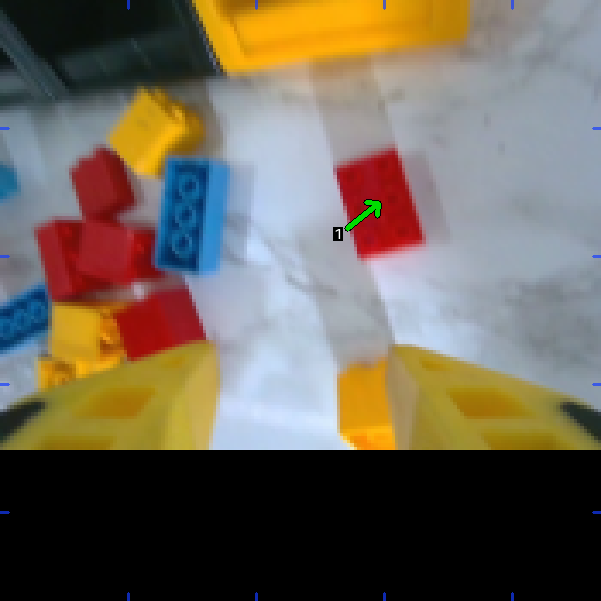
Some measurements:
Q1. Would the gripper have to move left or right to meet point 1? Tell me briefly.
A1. Right, I think.

